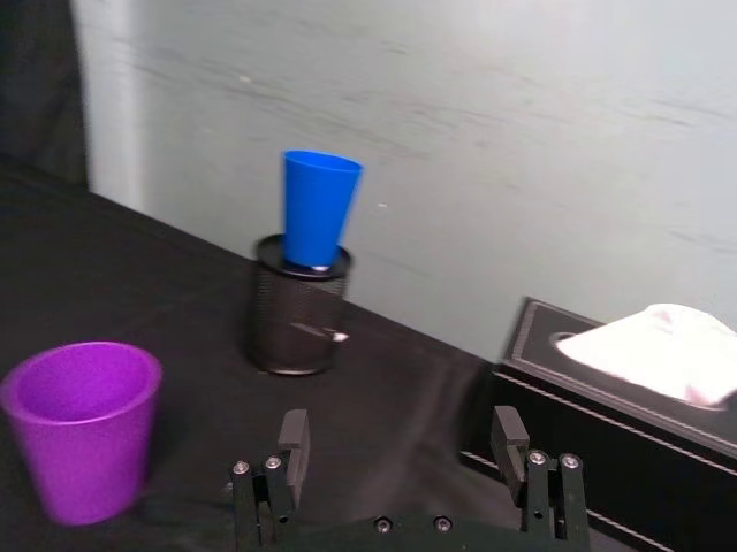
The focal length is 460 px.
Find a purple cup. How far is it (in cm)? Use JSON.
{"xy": [84, 424], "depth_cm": 20.1}
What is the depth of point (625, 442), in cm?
27.9
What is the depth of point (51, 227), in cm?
54.3
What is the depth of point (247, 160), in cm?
87.6
